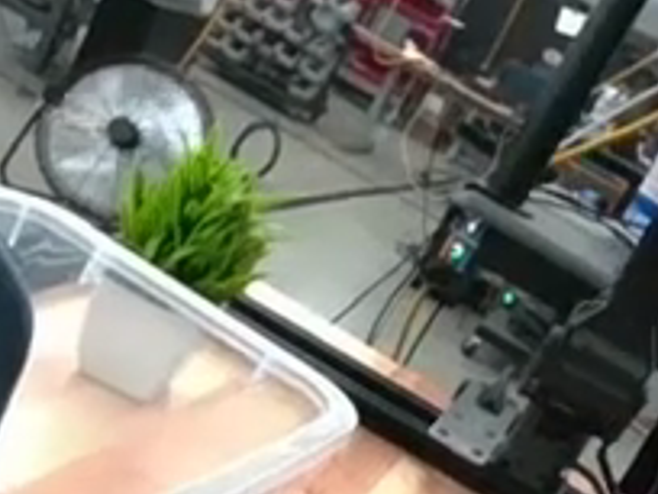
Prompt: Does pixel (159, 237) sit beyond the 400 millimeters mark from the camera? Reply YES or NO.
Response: YES.

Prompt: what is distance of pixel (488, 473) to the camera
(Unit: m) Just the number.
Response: 0.693

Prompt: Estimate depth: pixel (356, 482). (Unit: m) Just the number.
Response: 0.613

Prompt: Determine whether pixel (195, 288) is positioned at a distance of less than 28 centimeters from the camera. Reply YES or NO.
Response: NO.

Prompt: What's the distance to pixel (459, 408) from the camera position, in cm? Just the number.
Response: 76.3

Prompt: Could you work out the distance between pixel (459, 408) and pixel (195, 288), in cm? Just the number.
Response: 21.1

